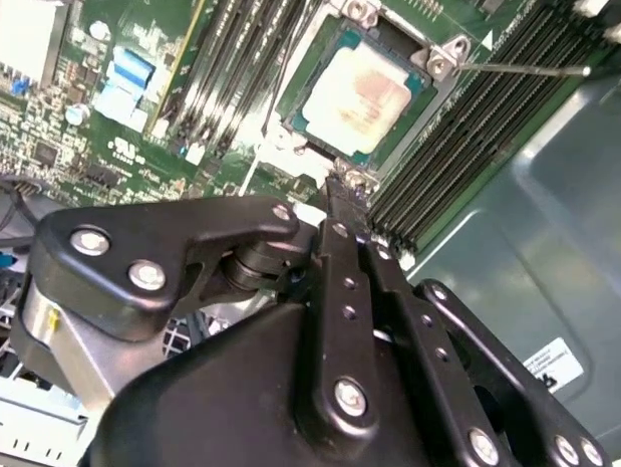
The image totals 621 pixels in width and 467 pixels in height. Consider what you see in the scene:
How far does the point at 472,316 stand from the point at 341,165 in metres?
0.12

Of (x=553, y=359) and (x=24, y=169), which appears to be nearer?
(x=553, y=359)

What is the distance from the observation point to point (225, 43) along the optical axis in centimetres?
18.4

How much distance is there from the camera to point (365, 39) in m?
0.18

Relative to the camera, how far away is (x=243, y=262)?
4.26 inches

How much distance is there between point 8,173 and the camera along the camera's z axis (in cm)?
22.5

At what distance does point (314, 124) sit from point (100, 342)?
15.6 centimetres

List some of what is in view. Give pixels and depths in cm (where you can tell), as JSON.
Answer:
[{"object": "cpu", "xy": [359, 94], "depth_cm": 19.2}, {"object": "thin locking lever", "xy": [528, 67]}]

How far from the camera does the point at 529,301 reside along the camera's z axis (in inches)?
6.69

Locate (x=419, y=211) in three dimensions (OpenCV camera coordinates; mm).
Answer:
(64, -13, 234)

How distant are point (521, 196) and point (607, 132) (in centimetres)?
4.4

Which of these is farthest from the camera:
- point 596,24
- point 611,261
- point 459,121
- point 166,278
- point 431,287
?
point 459,121

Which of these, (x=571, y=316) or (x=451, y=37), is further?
(x=451, y=37)

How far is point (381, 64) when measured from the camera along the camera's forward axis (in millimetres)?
185

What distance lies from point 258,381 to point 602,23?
7.97 inches

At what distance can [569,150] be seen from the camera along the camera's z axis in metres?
0.19

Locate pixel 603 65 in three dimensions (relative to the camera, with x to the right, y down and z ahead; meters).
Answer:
(0.140, -0.080, 0.190)

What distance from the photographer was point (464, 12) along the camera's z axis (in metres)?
0.18
